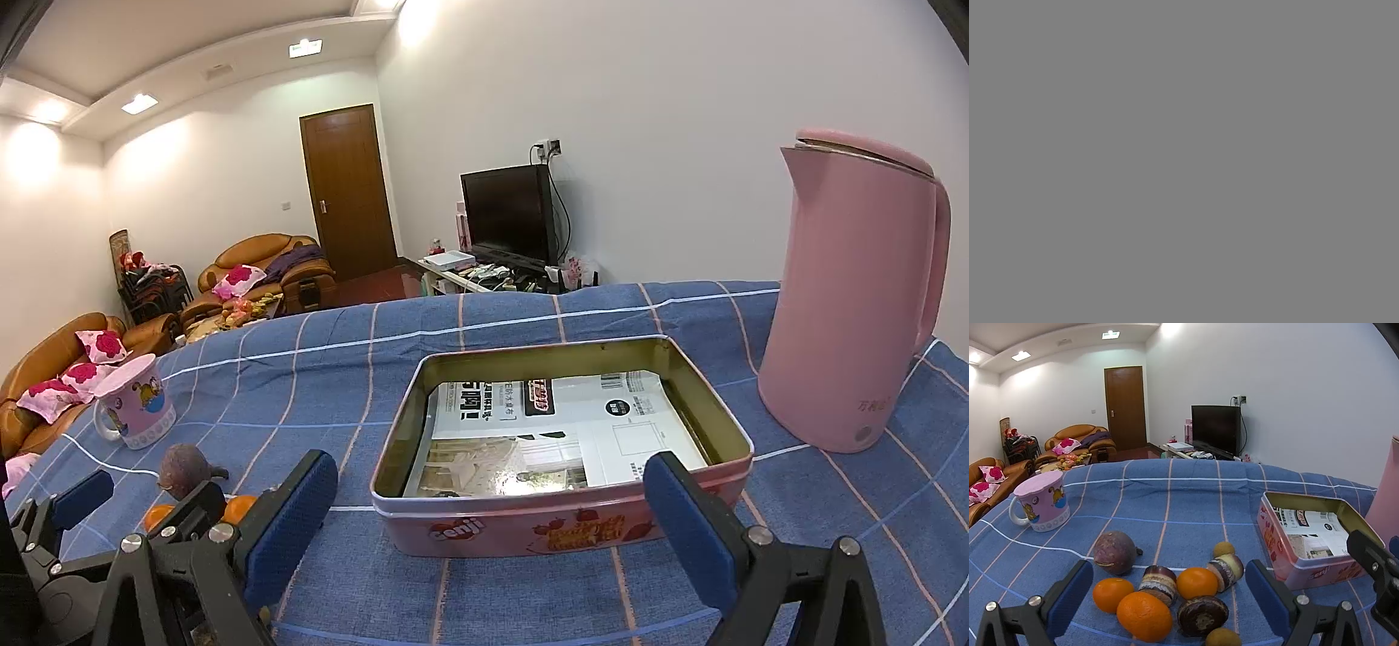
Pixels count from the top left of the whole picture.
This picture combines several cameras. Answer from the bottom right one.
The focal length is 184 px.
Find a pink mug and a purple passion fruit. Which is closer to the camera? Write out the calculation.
Pink mug: pixel (1042, 504), depth ≈ 24.8 cm
Purple passion fruit: pixel (1115, 557), depth ≈ 17.6 cm
Depths: 17.6 < 24.8
Closer: purple passion fruit
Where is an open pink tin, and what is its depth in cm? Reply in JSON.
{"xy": [1272, 543], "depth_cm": 20.0}
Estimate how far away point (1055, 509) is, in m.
0.271
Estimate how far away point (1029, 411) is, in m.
2.757
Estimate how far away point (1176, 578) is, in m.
0.168
